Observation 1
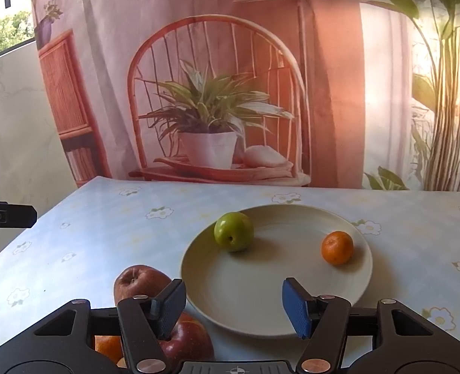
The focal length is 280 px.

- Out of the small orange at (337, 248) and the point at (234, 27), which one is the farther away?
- The point at (234, 27).
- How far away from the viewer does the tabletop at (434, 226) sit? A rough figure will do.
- 30 cm.
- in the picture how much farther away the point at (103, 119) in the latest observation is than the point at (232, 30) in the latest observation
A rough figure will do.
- 21 cm.
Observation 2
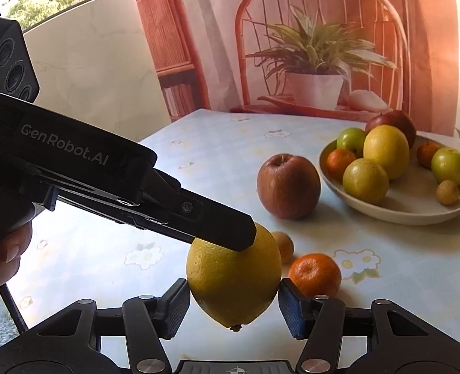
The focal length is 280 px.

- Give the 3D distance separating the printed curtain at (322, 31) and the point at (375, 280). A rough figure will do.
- 52 cm.
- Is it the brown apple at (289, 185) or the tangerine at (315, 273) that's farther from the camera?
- The brown apple.
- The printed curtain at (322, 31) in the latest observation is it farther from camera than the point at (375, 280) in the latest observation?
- Yes.
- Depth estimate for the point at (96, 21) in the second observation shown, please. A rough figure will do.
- 84 cm.
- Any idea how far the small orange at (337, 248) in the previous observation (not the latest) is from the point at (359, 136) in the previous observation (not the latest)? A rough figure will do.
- 32 cm.
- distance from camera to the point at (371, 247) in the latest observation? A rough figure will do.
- 22 cm.
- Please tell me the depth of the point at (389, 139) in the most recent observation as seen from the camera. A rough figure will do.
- 26 cm.
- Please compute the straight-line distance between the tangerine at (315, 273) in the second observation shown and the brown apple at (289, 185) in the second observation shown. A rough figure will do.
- 9 cm.
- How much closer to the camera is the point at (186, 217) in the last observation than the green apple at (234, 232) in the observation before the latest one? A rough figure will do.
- 18 cm.
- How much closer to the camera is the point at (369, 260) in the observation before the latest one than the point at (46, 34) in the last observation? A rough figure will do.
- 54 cm.
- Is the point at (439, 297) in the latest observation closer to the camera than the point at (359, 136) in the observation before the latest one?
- Yes.
